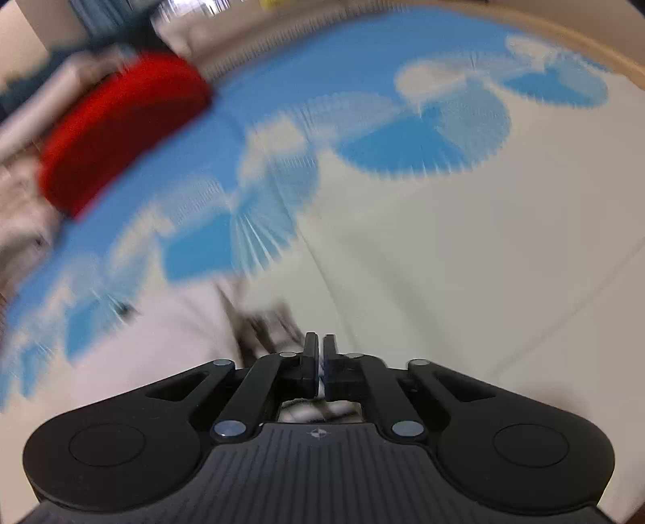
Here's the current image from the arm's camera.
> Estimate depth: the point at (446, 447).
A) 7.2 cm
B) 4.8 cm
B
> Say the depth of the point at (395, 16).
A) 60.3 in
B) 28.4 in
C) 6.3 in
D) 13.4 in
B
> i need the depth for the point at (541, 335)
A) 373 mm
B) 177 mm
B
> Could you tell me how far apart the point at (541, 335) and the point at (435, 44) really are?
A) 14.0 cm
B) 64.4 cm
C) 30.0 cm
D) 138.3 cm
B
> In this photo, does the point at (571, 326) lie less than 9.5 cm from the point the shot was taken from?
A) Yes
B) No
B
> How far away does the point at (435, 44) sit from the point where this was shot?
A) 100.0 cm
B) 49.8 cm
B
